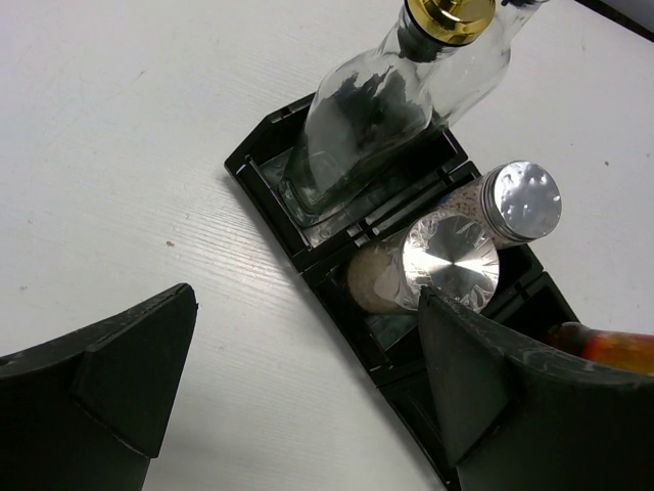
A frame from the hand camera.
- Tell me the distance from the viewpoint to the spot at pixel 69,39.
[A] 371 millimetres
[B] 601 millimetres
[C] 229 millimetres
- [A] 371 millimetres
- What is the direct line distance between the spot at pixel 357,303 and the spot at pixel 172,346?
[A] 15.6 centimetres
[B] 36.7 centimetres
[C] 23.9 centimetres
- [C] 23.9 centimetres
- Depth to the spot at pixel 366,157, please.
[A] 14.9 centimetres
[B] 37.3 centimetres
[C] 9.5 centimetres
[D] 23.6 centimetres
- [D] 23.6 centimetres
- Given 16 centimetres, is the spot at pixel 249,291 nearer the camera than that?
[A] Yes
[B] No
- [B] No
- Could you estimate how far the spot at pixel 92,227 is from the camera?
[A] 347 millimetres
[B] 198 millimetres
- [A] 347 millimetres
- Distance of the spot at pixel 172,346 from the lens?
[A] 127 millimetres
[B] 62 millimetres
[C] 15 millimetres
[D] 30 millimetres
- [A] 127 millimetres
